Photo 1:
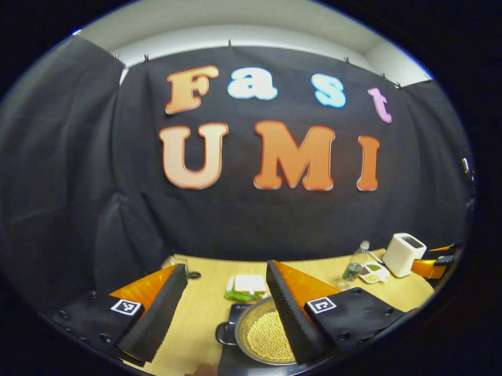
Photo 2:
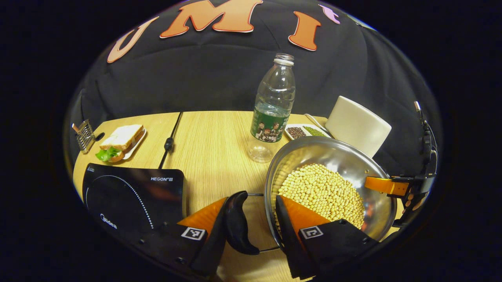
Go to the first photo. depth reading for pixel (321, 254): 69 centimeters.
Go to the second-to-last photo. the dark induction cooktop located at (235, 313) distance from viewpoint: 37 centimeters.
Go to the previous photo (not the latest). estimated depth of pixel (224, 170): 61 centimeters.
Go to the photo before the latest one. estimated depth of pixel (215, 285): 51 centimeters.
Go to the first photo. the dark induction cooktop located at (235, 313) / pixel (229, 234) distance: 36 centimeters.
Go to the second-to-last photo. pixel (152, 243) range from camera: 67 centimeters.
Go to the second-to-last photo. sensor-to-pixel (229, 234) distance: 65 centimeters.
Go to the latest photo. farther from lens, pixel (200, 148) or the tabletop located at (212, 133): The tabletop located at (212, 133).
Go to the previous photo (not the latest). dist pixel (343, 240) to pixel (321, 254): 13 centimeters.
